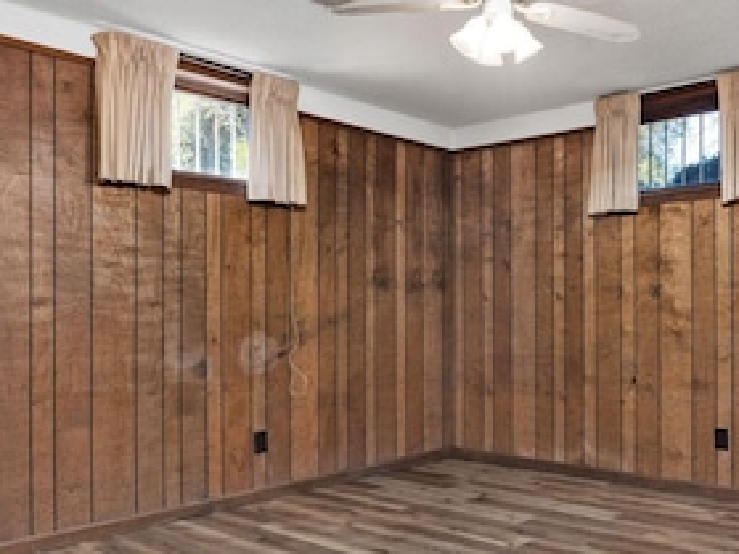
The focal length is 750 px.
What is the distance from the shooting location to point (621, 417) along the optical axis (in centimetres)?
484

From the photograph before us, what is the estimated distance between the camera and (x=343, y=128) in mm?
5360

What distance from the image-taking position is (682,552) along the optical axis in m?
3.38

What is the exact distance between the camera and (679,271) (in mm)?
4569

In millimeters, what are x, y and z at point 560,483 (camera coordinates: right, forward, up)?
(1313, 4902, -1413)

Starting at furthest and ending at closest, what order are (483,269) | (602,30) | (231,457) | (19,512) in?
(483,269), (231,457), (19,512), (602,30)

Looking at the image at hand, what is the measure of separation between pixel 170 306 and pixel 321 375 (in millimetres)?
1176

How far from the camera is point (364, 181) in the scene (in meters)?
5.46

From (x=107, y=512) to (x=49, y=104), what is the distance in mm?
2105

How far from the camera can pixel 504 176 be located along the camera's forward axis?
224 inches

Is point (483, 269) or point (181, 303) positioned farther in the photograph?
point (483, 269)

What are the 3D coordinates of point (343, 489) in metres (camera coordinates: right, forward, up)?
(-0.15, 4.97, -1.41)

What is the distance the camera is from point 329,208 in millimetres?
5226

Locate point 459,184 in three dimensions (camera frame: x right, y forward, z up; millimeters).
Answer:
(754, 6001, 734)

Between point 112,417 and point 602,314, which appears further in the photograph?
point 602,314

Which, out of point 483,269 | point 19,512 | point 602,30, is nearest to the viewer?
point 602,30

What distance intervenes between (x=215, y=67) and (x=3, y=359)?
197 centimetres

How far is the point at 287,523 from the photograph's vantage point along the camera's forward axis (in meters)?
4.21

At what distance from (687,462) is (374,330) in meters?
2.35

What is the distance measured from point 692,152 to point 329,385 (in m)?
2.86

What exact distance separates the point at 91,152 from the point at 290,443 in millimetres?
2095

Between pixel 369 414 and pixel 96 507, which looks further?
pixel 369 414

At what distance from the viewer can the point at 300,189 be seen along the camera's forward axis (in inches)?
193
